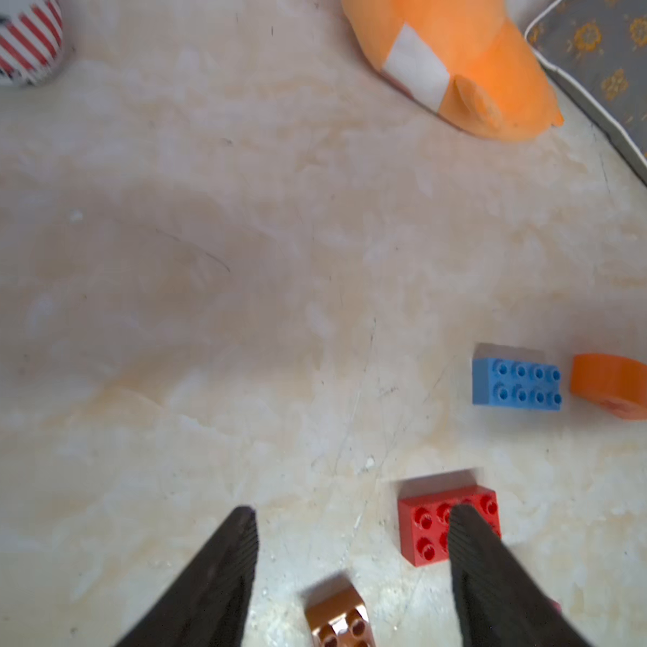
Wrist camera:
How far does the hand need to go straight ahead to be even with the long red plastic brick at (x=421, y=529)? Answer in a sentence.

The remaining forward travel before the fingers are even with the long red plastic brick at (x=421, y=529) is 3.1 inches.

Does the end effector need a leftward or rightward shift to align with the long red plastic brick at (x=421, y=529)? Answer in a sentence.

The lateral correction needed for the long red plastic brick at (x=421, y=529) is to the right.

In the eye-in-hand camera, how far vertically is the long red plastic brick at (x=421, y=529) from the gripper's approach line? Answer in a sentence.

Aligning the fingers with the long red plastic brick at (x=421, y=529), as seen in the wrist camera, takes a vertical move of 4.5 inches down.

